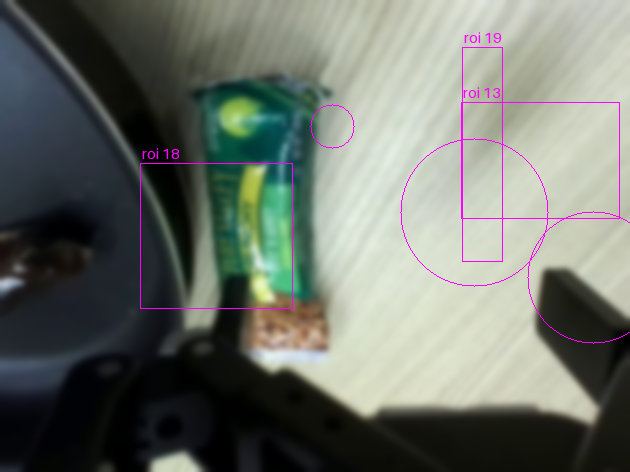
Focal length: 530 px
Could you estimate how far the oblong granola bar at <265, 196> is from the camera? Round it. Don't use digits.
twenty centimetres
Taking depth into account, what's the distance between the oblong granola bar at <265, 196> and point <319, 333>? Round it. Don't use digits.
eight centimetres
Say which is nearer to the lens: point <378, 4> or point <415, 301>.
point <378, 4>
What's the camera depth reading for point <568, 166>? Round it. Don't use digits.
twenty-one centimetres
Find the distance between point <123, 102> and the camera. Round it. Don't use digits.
sixteen centimetres
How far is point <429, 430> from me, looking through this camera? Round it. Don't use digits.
nine centimetres
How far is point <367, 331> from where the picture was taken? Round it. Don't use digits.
twenty-seven centimetres
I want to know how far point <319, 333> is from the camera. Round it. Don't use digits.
twenty-four centimetres
